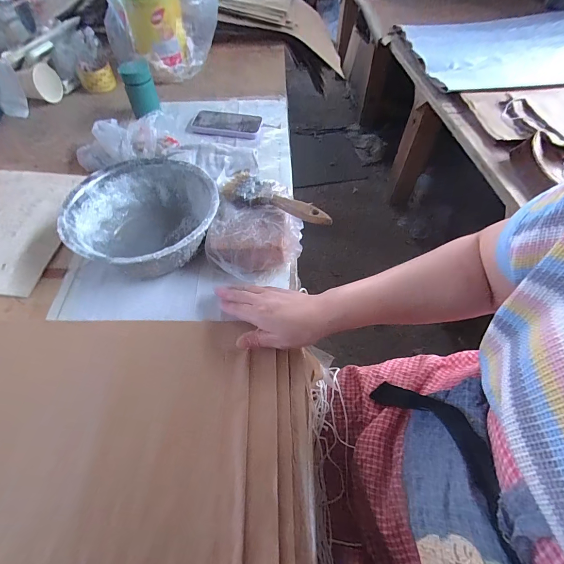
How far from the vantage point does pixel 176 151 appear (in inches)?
22.98

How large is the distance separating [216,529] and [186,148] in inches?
23.83

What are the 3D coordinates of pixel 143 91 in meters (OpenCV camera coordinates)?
(-0.309, -0.413, 0.678)

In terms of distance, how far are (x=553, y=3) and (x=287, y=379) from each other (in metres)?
2.024

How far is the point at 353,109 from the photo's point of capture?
7.432ft

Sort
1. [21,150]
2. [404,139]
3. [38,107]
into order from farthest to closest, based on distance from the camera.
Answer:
[404,139] > [38,107] > [21,150]

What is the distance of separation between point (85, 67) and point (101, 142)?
385 mm

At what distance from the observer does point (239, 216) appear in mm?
444

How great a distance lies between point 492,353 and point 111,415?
1.328 feet

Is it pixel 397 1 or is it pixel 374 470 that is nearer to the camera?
pixel 374 470

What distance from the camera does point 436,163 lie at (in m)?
1.337

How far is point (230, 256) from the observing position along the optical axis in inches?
16.46

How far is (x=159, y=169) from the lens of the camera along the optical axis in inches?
19.85

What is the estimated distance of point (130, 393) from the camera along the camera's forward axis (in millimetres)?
340

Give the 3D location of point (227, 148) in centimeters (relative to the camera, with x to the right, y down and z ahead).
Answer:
(-11.2, -25.7, 60.7)

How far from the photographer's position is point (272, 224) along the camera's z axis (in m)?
0.427

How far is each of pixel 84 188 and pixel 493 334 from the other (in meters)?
0.559

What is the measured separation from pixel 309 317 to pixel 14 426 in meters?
0.369

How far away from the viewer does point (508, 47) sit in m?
1.216

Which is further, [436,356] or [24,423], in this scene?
[436,356]

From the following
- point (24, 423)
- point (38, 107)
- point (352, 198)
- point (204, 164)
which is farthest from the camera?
point (352, 198)

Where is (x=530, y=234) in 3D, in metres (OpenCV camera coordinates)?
(0.204, -0.037, 0.265)
